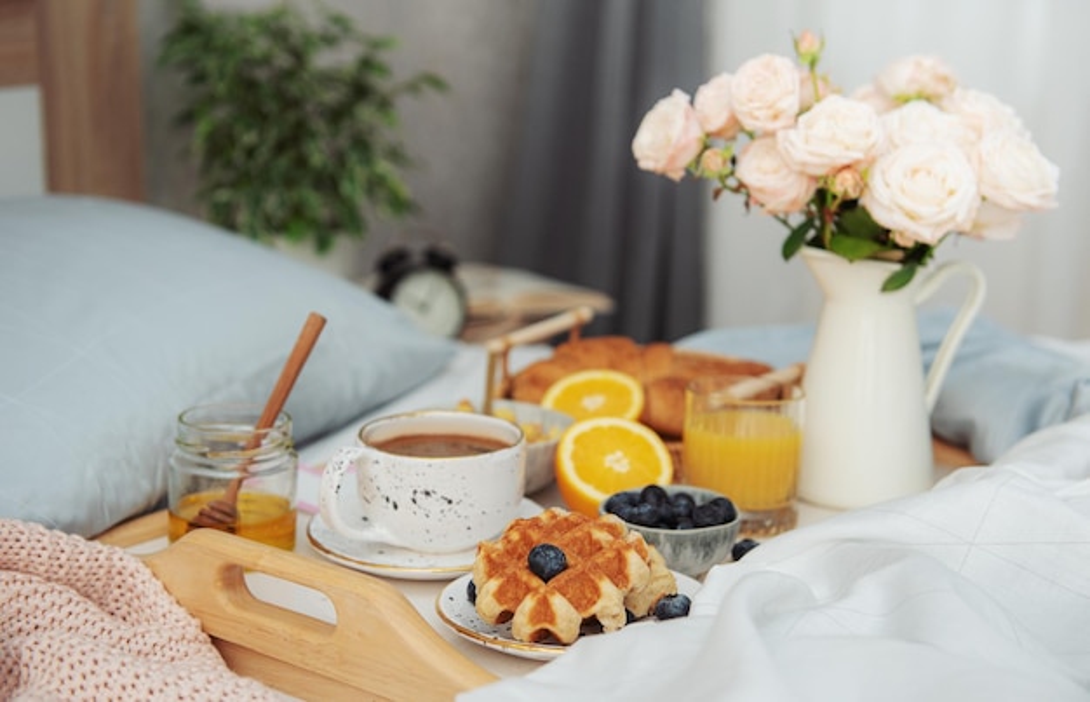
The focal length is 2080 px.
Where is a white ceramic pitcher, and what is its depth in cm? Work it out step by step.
Location: (873, 380)
Opposite edges: (852, 506), (894, 265)
Apparent size = sqrt((894 - 852)**2 + (506 - 265)**2) = 245 px
Physical size ~ 16.4 cm
Depth = focal length * physical size / apparent size = 2080 * 16.4 / 245 = 139.2 cm
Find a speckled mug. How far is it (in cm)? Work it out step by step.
Location: (427, 485)
Opposite edges: (319, 499), (524, 471)
Apparent size = sqrt((524 - 319)**2 + (499 - 471)**2) = 207 px
Physical size ~ 12.2 cm
Depth = focal length * physical size / apparent size = 2080 * 12.2 / 207 = 122.6 cm
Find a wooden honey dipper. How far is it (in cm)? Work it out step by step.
Location: (267, 418)
Opposite edges: (211, 526), (319, 314)
Apparent size = sqrt((319 - 211)**2 + (526 - 314)**2) = 238 px
Physical size ~ 14.7 cm
Depth = focal length * physical size / apparent size = 2080 * 14.7 / 238 = 128.5 cm
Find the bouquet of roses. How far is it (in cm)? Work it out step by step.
Location: (855, 154)
Opposite edges: (643, 122), (1057, 185)
Apparent size = sqrt((1057 - 643)**2 + (185 - 122)**2) = 419 px
Physical size ~ 26.8 cm
Depth = focal length * physical size / apparent size = 2080 * 26.8 / 419 = 133.0 cm
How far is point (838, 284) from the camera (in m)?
1.40
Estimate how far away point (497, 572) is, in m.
1.13
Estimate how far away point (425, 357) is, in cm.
173.3
